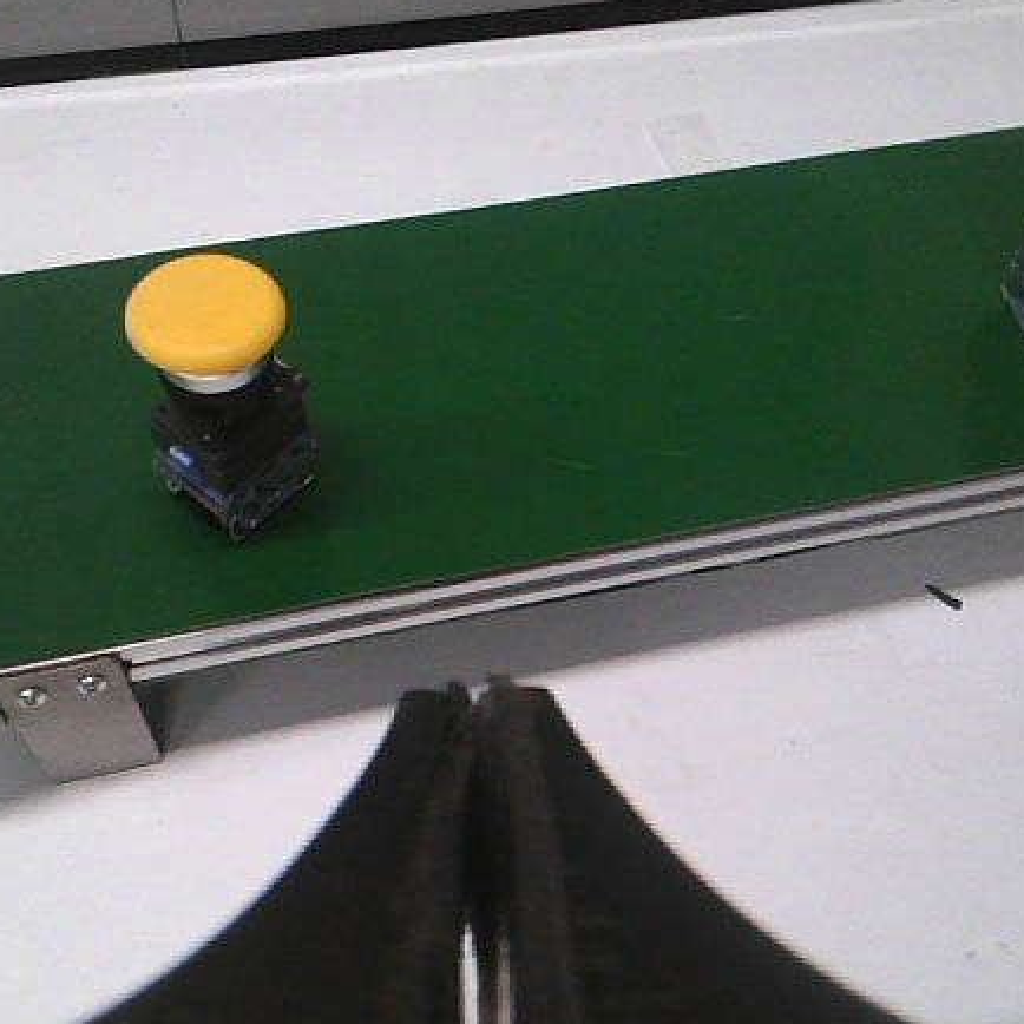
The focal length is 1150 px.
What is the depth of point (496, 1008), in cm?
9.5
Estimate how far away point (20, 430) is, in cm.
35.1
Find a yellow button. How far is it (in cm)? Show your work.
Pixel: (206, 314)
Endpoints: (126, 313), (284, 313)
Apparent span = 284 - 126 = 158 px
True span ≈ 3.7 cm
Distance from the camera = focal length × true span / apparent span = 1150 × 3.7 / 158 = 26.9 cm
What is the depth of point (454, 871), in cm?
8.6
